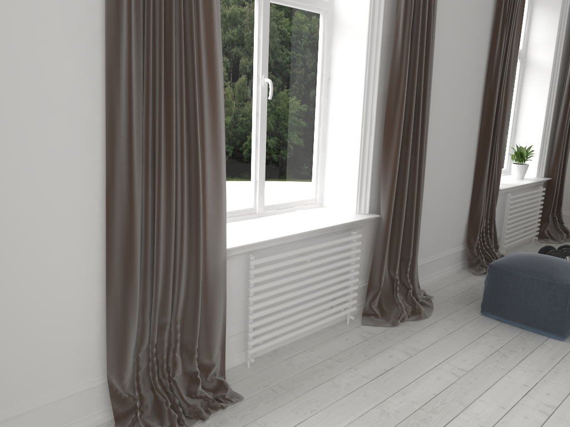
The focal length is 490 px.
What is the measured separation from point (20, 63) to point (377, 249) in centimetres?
225

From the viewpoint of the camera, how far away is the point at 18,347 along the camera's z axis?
181 cm

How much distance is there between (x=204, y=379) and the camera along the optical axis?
7.37ft

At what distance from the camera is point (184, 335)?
2193 mm

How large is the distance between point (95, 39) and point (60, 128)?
1.15 feet

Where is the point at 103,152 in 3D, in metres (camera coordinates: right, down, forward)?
(-0.70, -0.24, 1.90)

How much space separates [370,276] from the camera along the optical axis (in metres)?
3.22

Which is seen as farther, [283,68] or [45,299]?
[283,68]

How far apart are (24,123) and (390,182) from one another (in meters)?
2.08

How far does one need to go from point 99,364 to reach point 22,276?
0.52 metres

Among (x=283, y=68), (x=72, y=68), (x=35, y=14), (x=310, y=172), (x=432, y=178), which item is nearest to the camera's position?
(x=35, y=14)

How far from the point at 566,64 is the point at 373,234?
358 cm

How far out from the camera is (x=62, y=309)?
190 centimetres

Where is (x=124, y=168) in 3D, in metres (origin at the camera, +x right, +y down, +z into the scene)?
(-0.61, -0.17, 1.87)

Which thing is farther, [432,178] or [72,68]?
[432,178]

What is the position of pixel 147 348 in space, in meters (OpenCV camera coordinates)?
(-0.59, 0.58, 2.11)

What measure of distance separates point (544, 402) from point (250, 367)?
4.73 ft

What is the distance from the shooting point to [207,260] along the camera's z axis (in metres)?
2.15

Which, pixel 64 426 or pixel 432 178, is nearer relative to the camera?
pixel 64 426

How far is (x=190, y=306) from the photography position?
217 cm

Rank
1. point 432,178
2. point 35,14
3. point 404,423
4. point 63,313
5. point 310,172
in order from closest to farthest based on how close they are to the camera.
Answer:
point 35,14 < point 63,313 < point 404,423 < point 310,172 < point 432,178

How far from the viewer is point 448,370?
8.58 ft

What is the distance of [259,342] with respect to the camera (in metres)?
2.55
